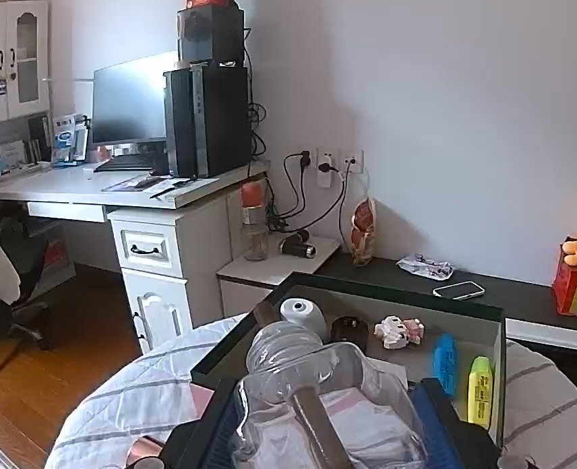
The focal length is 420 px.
nearer to lens (the low dark cabinet @ (538, 294) / the yellow highlighter @ (480, 389)) ... the yellow highlighter
the white desk @ (150, 195) depth from viewpoint ... 114.0 centimeters
which farther the spot at pixel (111, 58) vs the blue highlighter @ (445, 355) ... the spot at pixel (111, 58)
the small pink toy @ (398, 331) z distance from camera ... 43.9 centimeters
